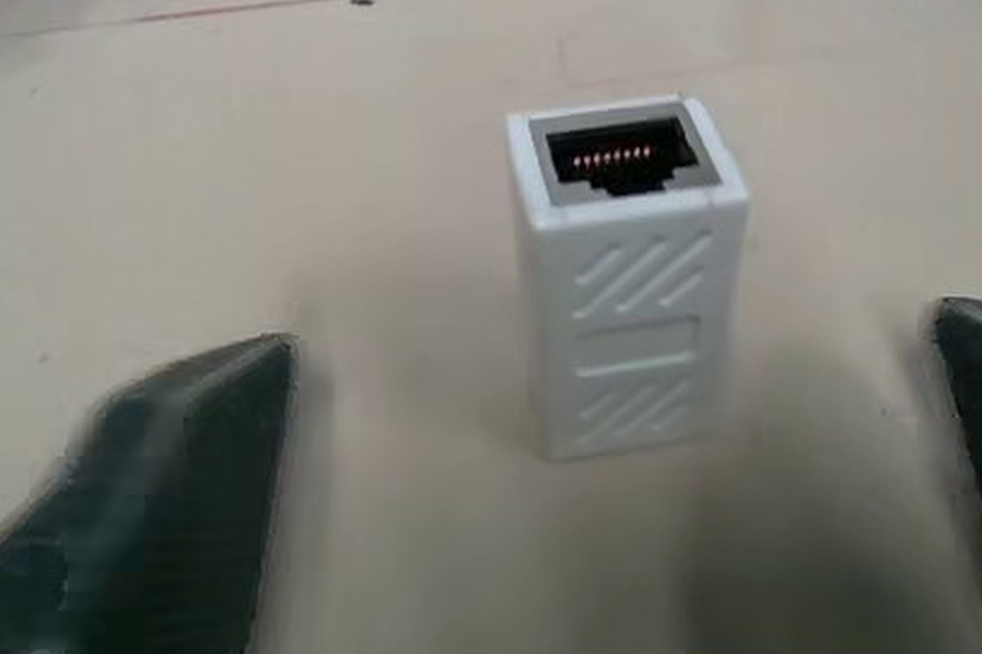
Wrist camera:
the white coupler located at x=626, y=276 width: 2 centimeters.
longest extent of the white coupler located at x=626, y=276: 4 centimeters.
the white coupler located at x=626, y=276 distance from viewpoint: 9 centimeters.
